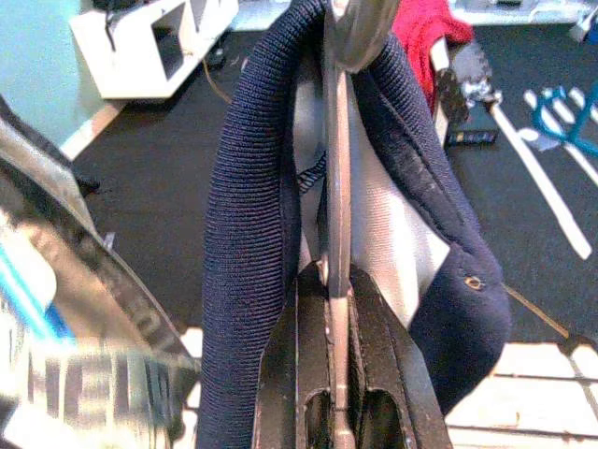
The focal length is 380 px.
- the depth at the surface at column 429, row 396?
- approximately 64 millimeters
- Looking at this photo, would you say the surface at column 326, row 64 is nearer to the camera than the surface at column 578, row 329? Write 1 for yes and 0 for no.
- 1
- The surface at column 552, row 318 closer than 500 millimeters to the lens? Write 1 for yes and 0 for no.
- 0
